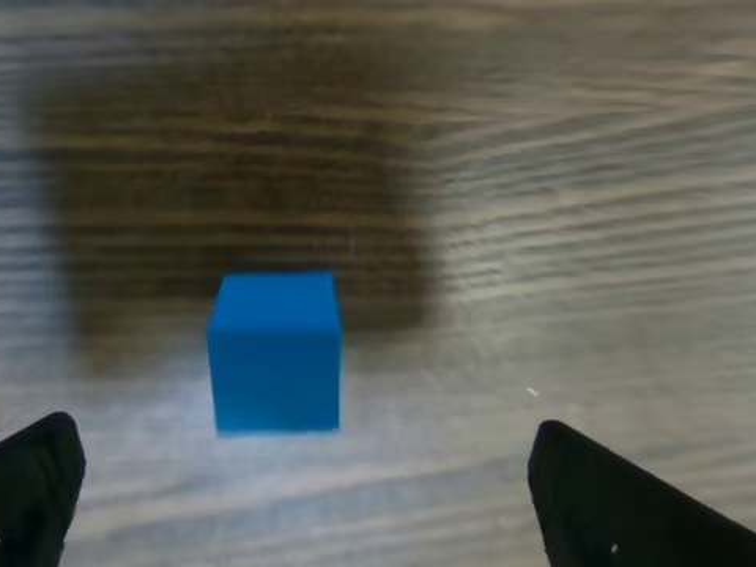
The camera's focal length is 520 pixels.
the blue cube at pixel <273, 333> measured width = 0.025m.
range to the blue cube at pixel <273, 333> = 0.098m.
